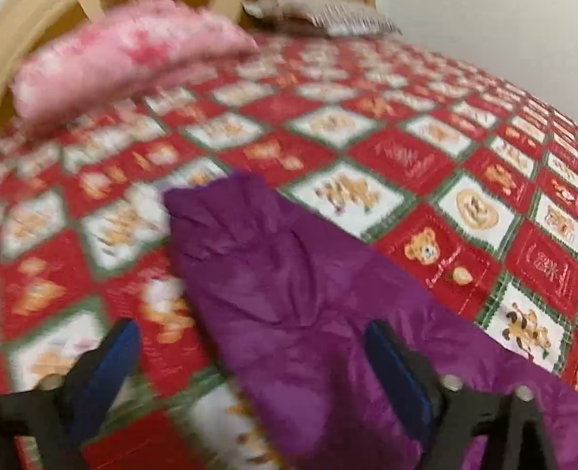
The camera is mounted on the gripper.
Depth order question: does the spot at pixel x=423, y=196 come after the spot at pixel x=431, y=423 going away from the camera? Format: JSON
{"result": true}
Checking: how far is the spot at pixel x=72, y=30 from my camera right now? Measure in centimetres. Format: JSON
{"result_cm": 57.5}
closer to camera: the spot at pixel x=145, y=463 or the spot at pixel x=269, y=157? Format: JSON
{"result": "spot at pixel x=145, y=463"}
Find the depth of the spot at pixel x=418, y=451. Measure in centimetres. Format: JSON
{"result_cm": 9.9}
